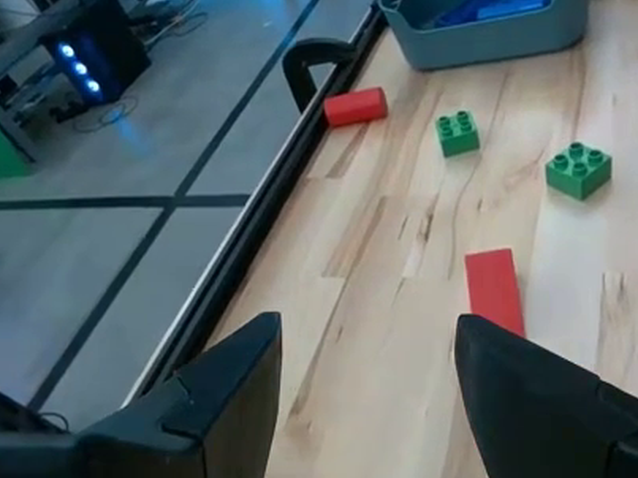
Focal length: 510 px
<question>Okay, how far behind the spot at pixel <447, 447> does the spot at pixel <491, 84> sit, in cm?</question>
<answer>Around 22.0 centimetres</answer>
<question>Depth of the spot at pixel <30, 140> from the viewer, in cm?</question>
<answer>Around 353.4 centimetres</answer>
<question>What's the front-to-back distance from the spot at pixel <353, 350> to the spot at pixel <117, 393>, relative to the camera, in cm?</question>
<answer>Around 126.9 centimetres</answer>
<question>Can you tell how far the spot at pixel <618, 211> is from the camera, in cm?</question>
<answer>Around 35.2 centimetres</answer>
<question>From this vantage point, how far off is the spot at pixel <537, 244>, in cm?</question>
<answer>Around 35.8 centimetres</answer>
